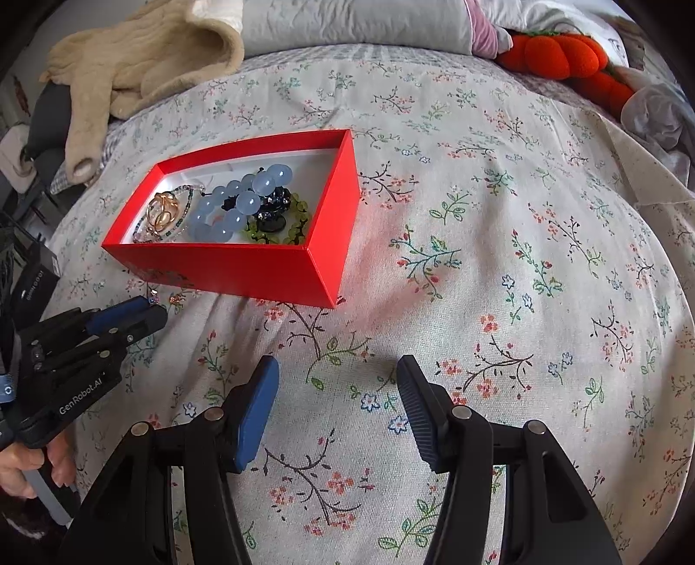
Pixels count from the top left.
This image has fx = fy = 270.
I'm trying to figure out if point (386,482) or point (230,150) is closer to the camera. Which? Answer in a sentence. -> The nearer one is point (386,482).
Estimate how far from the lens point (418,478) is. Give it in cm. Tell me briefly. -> Approximately 10.0 centimeters.
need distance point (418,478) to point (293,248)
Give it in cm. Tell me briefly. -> Around 11.8 centimeters.
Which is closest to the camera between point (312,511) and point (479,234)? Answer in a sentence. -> Point (312,511) is closer to the camera.
